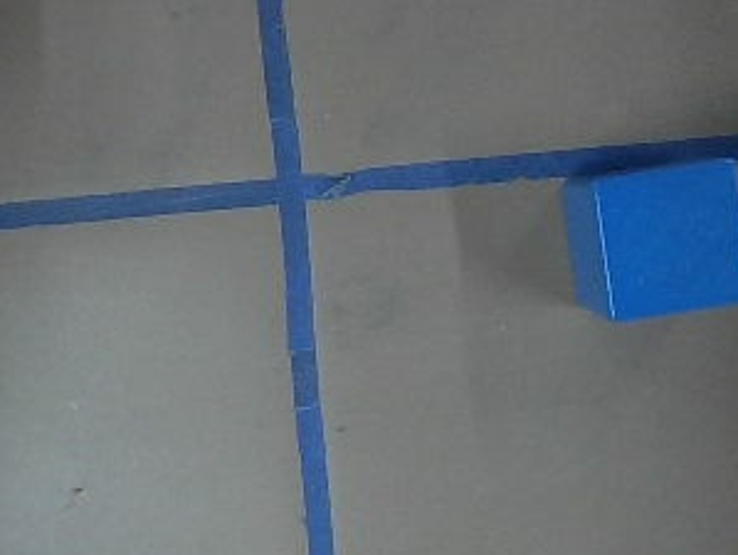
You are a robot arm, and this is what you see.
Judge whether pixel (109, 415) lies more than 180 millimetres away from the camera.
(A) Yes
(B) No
A

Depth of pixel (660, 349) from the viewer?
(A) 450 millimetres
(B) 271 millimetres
A

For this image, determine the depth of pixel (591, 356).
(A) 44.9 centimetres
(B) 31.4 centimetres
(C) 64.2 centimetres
A

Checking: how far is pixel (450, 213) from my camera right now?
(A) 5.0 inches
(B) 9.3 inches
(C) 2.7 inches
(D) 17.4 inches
D

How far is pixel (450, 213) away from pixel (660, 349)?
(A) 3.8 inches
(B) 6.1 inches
A

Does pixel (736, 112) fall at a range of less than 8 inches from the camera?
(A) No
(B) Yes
A

